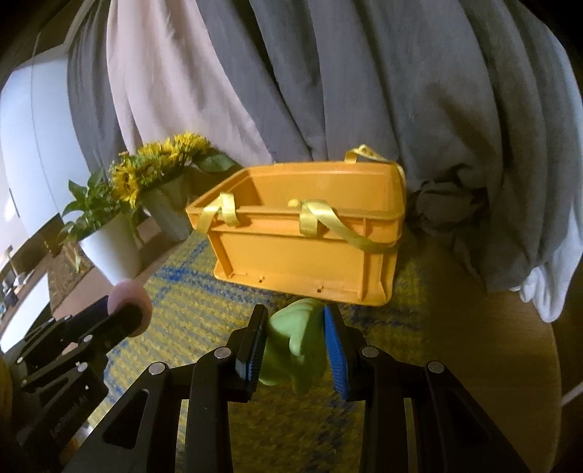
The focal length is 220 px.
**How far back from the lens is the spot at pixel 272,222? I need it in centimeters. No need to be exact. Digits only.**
26

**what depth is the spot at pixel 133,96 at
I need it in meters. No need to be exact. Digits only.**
0.42

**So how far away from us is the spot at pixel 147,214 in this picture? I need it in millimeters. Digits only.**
744

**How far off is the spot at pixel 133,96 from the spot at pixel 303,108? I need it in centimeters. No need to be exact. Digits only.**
54

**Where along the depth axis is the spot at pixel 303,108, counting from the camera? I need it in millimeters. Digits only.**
373

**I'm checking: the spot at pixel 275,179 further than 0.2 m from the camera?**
Yes

